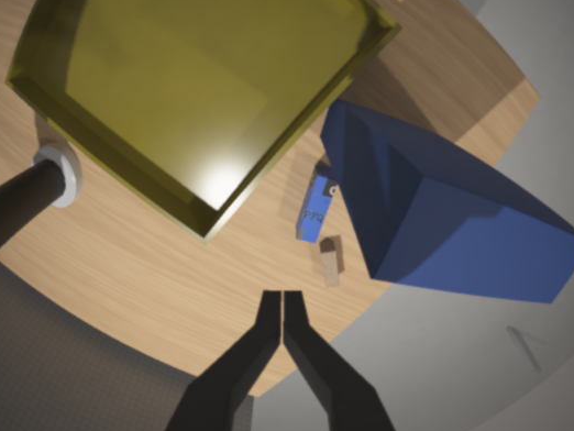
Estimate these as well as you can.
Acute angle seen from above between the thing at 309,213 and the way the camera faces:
14 degrees
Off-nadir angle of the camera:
29 degrees
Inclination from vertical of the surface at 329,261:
90 degrees
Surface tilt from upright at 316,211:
90 degrees
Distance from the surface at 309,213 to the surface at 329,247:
2.5 inches
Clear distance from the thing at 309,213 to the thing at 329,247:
0.8 inches
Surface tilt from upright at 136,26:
90 degrees
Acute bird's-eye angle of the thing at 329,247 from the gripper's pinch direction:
79 degrees
